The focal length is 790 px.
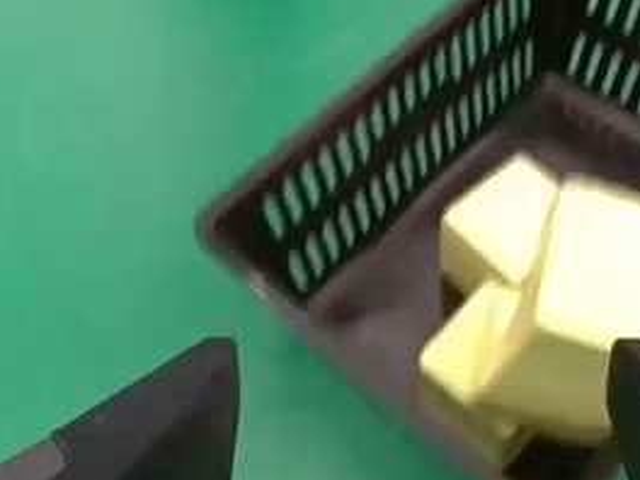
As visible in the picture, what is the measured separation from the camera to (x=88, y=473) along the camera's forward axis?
0.225ft

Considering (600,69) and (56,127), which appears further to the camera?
(56,127)

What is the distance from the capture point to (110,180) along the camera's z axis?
274 millimetres

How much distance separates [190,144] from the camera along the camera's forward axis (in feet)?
0.913

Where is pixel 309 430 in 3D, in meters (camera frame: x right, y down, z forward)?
(-0.003, 0.053, 0.218)

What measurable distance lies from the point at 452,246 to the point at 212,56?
13.5 centimetres

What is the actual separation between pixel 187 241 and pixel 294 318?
3.55 inches

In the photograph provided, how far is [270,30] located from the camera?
30.5cm

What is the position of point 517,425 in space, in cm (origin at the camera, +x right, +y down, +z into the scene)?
(4.3, 4.0, 16.6)

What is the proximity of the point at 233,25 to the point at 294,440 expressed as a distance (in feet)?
0.553

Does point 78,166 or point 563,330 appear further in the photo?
point 78,166

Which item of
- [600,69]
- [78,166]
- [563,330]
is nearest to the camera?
[563,330]

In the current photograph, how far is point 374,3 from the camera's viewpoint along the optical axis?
12.06 inches

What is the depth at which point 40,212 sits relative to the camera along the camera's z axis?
0.270 m

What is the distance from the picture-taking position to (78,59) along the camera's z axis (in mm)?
308

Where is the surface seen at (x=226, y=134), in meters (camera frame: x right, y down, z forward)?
(-0.033, -0.037, 0.279)

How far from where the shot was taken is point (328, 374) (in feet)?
0.742

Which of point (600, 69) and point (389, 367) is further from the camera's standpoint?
point (600, 69)

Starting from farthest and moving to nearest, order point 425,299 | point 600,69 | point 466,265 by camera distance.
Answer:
point 600,69 > point 425,299 > point 466,265

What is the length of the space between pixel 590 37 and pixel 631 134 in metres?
0.035

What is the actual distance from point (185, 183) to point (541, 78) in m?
0.126

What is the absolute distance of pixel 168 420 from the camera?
80mm

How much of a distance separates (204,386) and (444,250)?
0.141 metres
